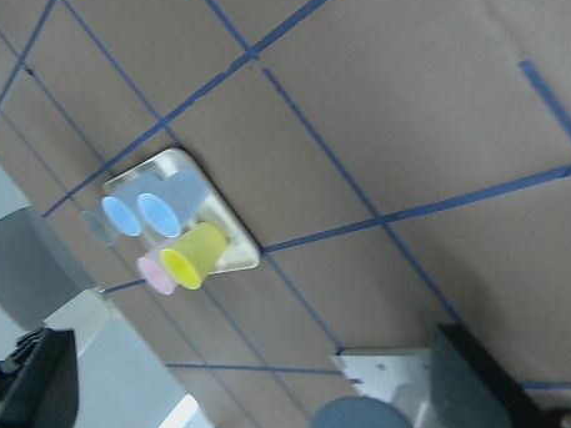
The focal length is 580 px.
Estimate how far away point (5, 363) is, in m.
0.885
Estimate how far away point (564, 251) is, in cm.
52.1
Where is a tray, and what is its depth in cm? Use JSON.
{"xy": [243, 255], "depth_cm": 88.6}
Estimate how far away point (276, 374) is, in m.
1.042
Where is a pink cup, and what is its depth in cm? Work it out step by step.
Location: (150, 267)
Opposite edges: (156, 246), (157, 290)
Size in the image = √((157 - 156)² + (290 - 246)²) = 44 px
Actual size ≈ 7.6 cm
Depth = focal length × actual size / size in the image = 580 × 7.6 / 44 = 100.2 cm
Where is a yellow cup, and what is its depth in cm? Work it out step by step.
Location: (198, 250)
Opposite edges: (172, 277), (219, 230)
Size in the image = √((219 - 172)² + (277 - 230)²) = 66 px
Actual size ≈ 10.3 cm
Depth = focal length × actual size / size in the image = 580 × 10.3 / 66 = 90.5 cm
